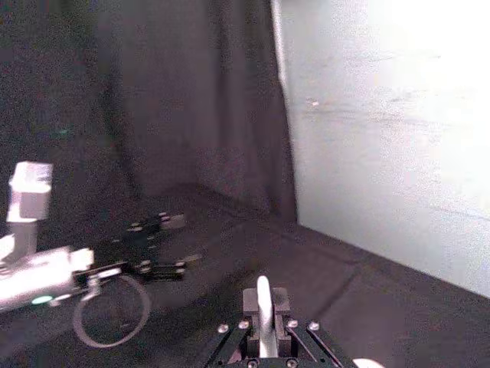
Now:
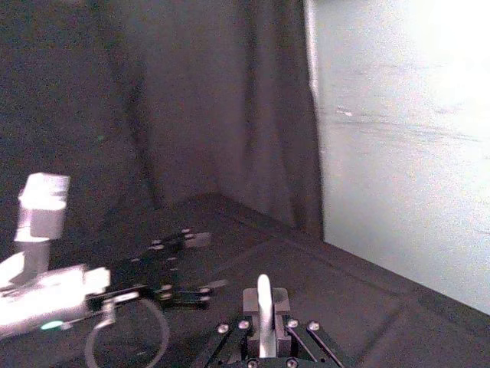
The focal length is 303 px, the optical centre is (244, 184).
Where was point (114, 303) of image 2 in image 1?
[98, 279]
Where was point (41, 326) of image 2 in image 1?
[32, 301]
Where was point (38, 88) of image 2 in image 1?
[12, 86]
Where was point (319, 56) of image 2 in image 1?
[286, 49]
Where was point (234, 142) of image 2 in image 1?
[209, 133]
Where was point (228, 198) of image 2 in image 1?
[205, 187]
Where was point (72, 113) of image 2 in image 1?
[48, 110]
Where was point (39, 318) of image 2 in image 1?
[30, 293]
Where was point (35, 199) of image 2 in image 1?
[23, 184]
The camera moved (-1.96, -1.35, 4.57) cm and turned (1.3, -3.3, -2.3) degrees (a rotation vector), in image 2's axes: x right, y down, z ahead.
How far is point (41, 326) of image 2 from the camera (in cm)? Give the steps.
Same point in image 1: (32, 301)
Lens distortion: small
Without the rotation = (32, 301) rotated by (-1.3, 3.3, 2.3) degrees = (51, 296)
Parallax in y = 296 − 326 = -30 px
Pixels from centre = 296 − 184 = 112 px
Depth = (focal length × move down − pixels from centre × move ahead) / parallax = (303 × (-1.35) − 112 × 4.57) / (-30) = (-409.05 − 511.84) / (-30) = -920.89 / (-30) = 30.7 cm
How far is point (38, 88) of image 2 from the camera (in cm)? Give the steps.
Same point in image 1: (12, 86)
Lens distortion: small
Without the rotation = (12, 86) rotated by (-1.3, 3.3, 2.3) degrees = (44, 89)
Parallax in x = 44 − 38 = 6 px, too small to triangulate
Depth ≈ 60.8 cm
